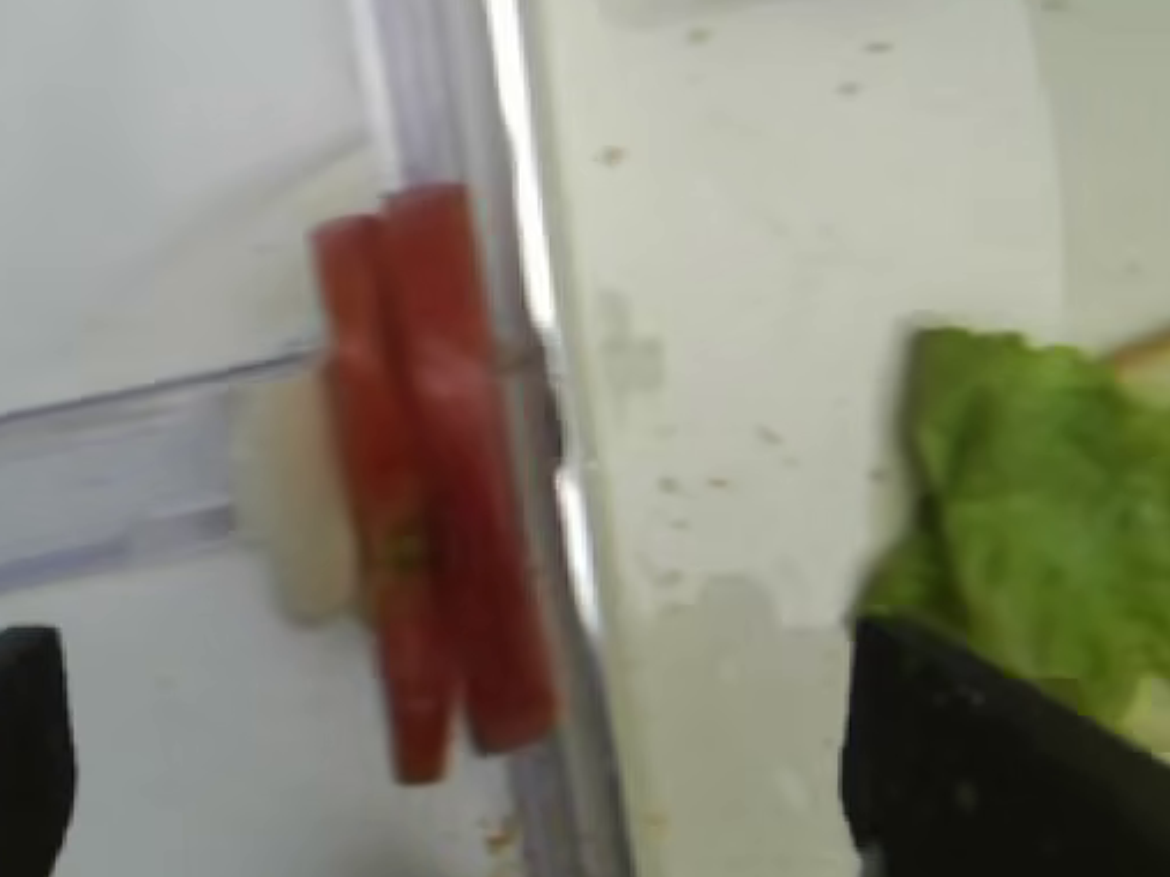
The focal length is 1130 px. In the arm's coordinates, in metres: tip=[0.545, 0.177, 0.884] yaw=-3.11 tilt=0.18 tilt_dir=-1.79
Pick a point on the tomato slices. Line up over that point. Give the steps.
Tomato slices: at (430, 564)
Going straight down, the gripper lands at: (442, 573)
Gap right in the image: about -0.001 m
Gap up in the image: about 0.001 m
Image right, in the arm's axes = (cos(yaw), sin(yaw)) = (cos(-3.11), sin(-3.11)) = (-1.000, -0.032)
Image up, in the arm's axes = (-sin(yaw), cos(yaw)) = (0.032, -1.000)
Move = gap right * image right + gap up * image up = -0.001 * (-1.000, -0.032) + 0.001 * (0.032, -1.000) = (0.001, -0.001) m
Target = tip + move = (0.545, 0.177) + (0.001, -0.001) = (0.546, 0.176) m
Length of the move = sqrt(0.001^2 + (-0.001)^2) = 0.001 m
Lined up already (within 0.02 m)? 0.001 < 0.02, so yes
